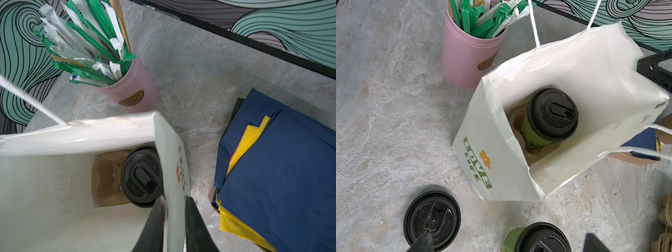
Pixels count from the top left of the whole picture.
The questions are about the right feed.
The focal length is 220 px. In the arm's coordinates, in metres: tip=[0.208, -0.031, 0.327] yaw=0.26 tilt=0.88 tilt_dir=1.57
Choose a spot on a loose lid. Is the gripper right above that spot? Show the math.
Loose lid: at (432, 221)
Where the gripper would land: (452, 219)
Error right in the image ≈ -0.032 m
Error up in the image ≈ -0.001 m
Image right, in the arm's axes = (cos(yaw), sin(yaw)) = (cos(0.26), sin(0.26)) = (0.966, 0.257)
Image up, in the arm's axes = (-sin(yaw), cos(yaw)) = (-0.257, 0.966)
Move = error right × image right + error up × image up = -0.032 × (0.966, 0.257) + (-0.001) × (-0.257, 0.966) = (-0.031, -0.009) m
Goal = tip + move = (0.208, -0.031) + (-0.031, -0.009) = (0.177, -0.040) m
Distance to move = √((-0.031)² + (-0.009)²) = 0.032 m
Lined up (within 0.02 m)? 0.032 ≥ 0.02, so no
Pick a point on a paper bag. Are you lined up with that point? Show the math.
Paper bag: at (487, 125)
Where the gripper would land: (452, 219)
Error right in the image ≈ 0.013 m
Error up in the image ≈ 0.087 m
Image right, in the arm's axes = (cos(yaw), sin(yaw)) = (cos(0.26), sin(0.26)) = (0.966, 0.257)
Image up, in the arm's axes = (-sin(yaw), cos(yaw)) = (-0.257, 0.966)
Move = error right × image right + error up × image up = 0.013 × (0.966, 0.257) + 0.087 × (-0.257, 0.966) = (-0.010, 0.087) m
Goal = tip + move = (0.208, -0.031) + (-0.010, 0.087) = (0.198, 0.056) m
Distance to move = √((-0.010)² + 0.087²) = 0.088 m
Lined up (within 0.02 m)? 0.088 ≥ 0.02, so no
